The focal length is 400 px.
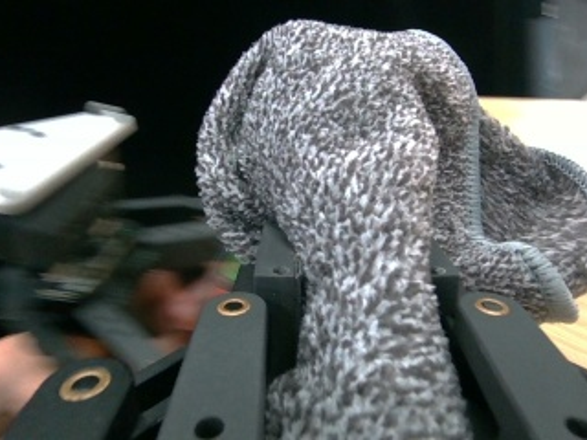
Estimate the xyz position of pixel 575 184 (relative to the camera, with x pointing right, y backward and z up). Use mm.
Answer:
(88, -121, 11)

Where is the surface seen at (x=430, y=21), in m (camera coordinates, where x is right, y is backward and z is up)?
(0.441, -1.262, 0.641)

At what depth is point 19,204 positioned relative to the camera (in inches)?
5.21

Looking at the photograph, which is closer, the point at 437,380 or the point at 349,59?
the point at 437,380

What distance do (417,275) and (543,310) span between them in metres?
0.058

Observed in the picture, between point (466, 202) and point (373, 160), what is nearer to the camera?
point (373, 160)

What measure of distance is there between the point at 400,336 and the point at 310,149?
0.133 feet

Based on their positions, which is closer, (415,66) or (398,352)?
(398,352)

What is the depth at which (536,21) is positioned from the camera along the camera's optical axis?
1.175 metres

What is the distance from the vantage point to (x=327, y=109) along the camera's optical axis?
83 mm

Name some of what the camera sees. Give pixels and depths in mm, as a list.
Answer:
- cloth (360, 184): 76 mm

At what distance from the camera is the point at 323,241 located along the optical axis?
0.076m

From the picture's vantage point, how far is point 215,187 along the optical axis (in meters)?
0.098

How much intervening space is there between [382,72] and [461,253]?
0.169ft

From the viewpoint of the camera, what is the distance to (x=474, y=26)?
1.211 meters

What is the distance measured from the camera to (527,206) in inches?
4.81

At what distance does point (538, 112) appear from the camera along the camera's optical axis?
1.520ft
